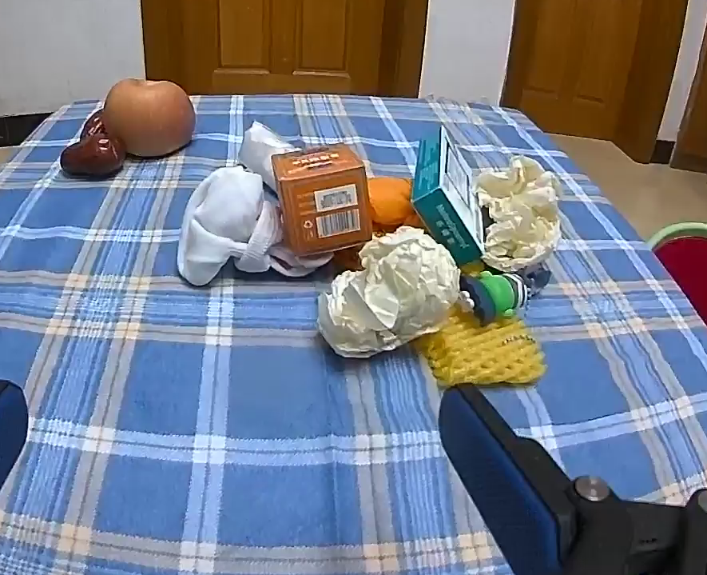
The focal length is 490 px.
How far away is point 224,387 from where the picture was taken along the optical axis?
20.9 centimetres

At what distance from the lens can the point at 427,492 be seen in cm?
18.5

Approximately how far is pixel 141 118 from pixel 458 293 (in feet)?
0.884

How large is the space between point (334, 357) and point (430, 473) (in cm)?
7.3

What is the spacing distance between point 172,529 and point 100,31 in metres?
1.656

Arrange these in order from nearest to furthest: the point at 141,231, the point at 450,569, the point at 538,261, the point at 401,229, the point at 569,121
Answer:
the point at 450,569 < the point at 401,229 < the point at 538,261 < the point at 141,231 < the point at 569,121

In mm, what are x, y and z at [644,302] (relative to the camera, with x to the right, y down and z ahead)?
(204, 15, 298)

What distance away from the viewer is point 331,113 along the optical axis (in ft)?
1.537

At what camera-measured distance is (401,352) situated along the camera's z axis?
0.241 meters

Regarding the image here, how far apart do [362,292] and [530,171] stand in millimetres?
141

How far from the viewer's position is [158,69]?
148.7 centimetres

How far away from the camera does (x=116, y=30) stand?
1.313 metres

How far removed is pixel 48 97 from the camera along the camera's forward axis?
55.15 inches

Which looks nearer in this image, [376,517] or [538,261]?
[376,517]

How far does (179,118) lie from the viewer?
13.88 inches

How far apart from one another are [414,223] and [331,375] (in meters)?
0.097

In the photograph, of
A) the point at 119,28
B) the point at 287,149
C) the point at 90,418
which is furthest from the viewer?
the point at 119,28

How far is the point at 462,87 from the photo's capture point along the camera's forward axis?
1.700 metres

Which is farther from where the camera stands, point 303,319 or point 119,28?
point 119,28

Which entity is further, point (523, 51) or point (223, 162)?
point (523, 51)

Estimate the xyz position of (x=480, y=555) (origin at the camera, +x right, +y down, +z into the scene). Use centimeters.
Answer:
(5.4, 10.2, 16.5)

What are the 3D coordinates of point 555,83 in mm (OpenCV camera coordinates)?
(964, -872, 1968)

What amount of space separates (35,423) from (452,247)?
22.1cm
